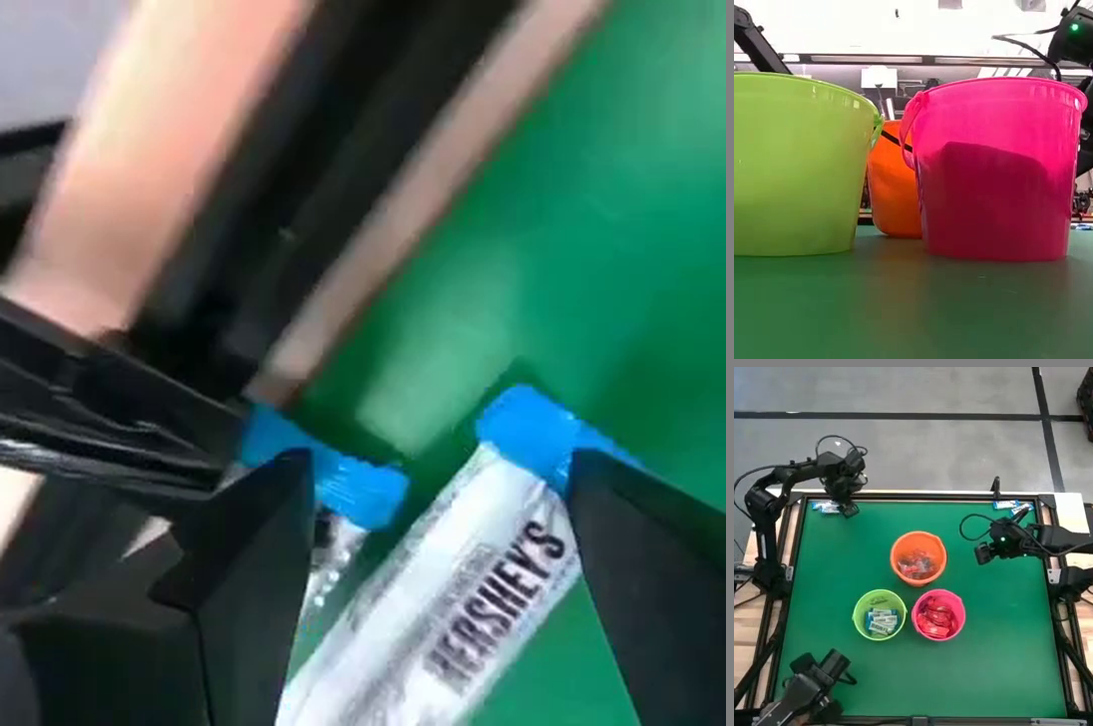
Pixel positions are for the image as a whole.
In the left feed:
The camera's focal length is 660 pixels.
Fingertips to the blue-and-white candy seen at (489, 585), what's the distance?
approx 1.8 centimetres

